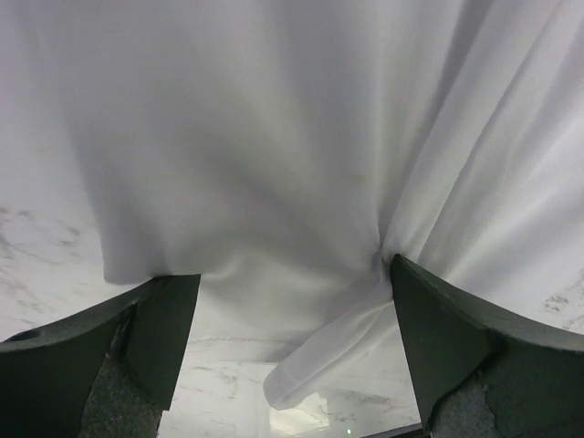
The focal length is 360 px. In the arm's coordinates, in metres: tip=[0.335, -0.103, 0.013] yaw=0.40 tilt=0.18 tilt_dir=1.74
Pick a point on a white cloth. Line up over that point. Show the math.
White cloth: pixel (268, 146)
Where the gripper would land: (293, 261)
Error right in the image ≈ -0.007 m
Error up in the image ≈ 0.053 m
Image right, in the arm's axes = (cos(yaw), sin(yaw)) = (cos(0.40), sin(0.40)) = (0.921, 0.389)
Image up, in the arm's axes = (-sin(yaw), cos(yaw)) = (-0.389, 0.921)
Move = error right · image right + error up · image up = -0.007 · (0.921, 0.389) + 0.053 · (-0.389, 0.921) = (-0.027, 0.046) m
Goal = tip + move = (0.335, -0.103) + (-0.027, 0.046) = (0.308, -0.057) m
Length of the move = √((-0.027)² + 0.046²) = 0.053 m
Lined up already (within 0.02 m)? 0.053 ≥ 0.02, so no
